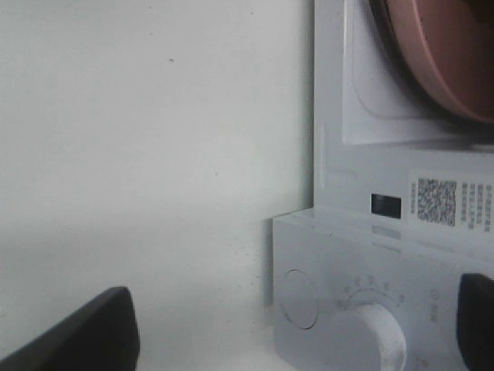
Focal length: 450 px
Prompt: The dial would fall on which page of a book spread, right or left, if the image is printed mirrored?
[A] left
[B] right
Response: [A]

Prompt: Would the dial be cut away before the middle if you cropped the photo bit by bit from its left side?
[A] no
[B] yes
Response: [A]

